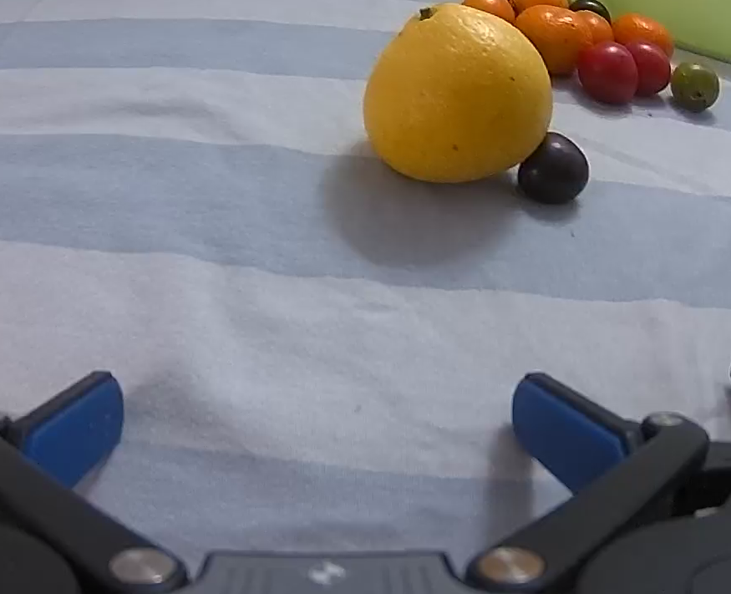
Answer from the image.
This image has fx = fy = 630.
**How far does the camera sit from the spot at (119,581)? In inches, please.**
2.3 inches

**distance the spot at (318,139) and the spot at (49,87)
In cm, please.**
12.8 centimeters

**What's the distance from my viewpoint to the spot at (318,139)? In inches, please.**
8.9 inches

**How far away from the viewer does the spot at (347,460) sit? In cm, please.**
14.3 centimeters

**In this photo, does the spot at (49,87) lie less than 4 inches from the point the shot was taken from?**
no

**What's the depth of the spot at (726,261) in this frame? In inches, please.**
8.0 inches

